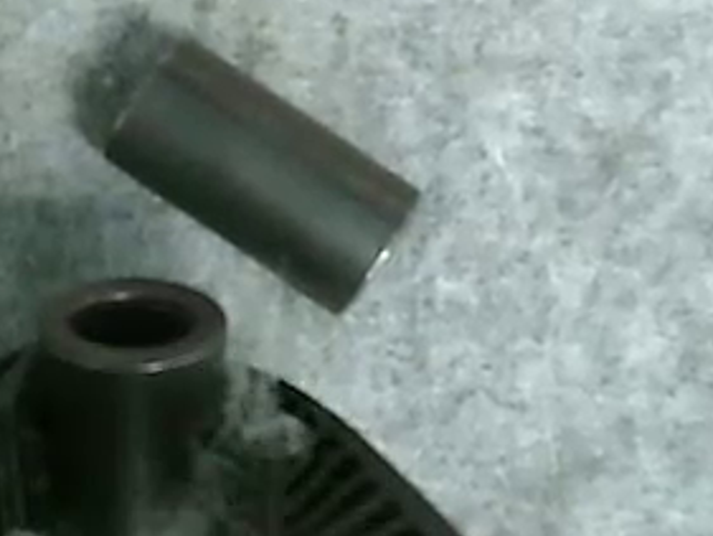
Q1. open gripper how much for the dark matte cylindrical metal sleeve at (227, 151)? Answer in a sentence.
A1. A grasp on the dark matte cylindrical metal sleeve at (227, 151) requires a jaw opening of about 1.6 cm.

